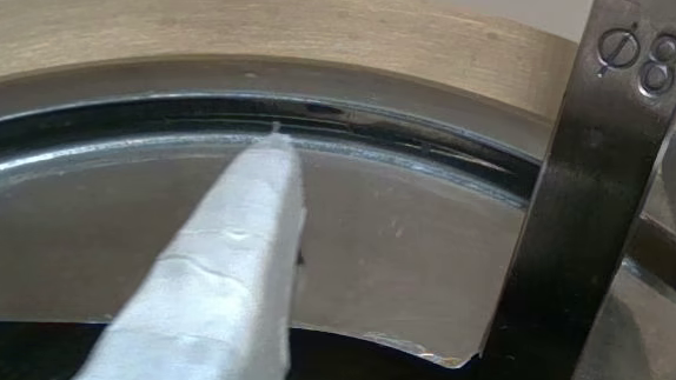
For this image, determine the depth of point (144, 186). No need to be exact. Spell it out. Fourteen centimetres
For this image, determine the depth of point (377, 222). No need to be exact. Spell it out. Fourteen centimetres
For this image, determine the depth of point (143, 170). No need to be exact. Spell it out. Fourteen centimetres
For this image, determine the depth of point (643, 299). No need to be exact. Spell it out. Twelve centimetres
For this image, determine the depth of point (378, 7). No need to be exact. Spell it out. Seventeen centimetres
